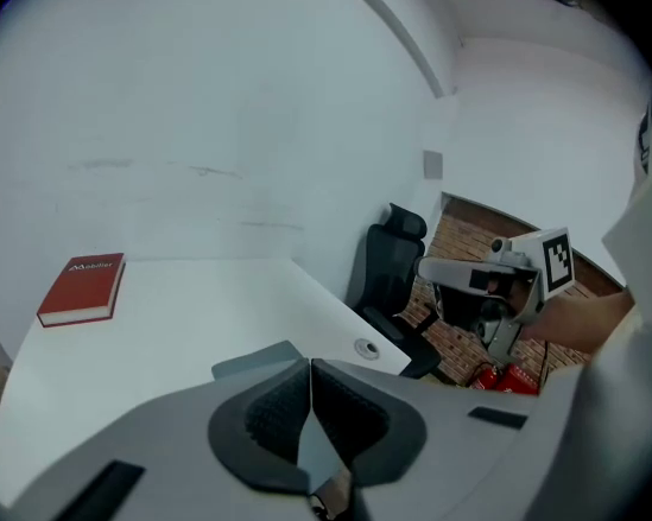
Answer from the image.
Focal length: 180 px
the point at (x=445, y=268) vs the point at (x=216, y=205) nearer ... point at (x=445, y=268)
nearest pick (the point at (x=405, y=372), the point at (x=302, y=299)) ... point at (x=302, y=299)
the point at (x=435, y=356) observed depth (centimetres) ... 90
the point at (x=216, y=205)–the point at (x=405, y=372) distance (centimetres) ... 106
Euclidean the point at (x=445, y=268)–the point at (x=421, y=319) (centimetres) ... 156
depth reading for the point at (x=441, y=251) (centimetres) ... 137
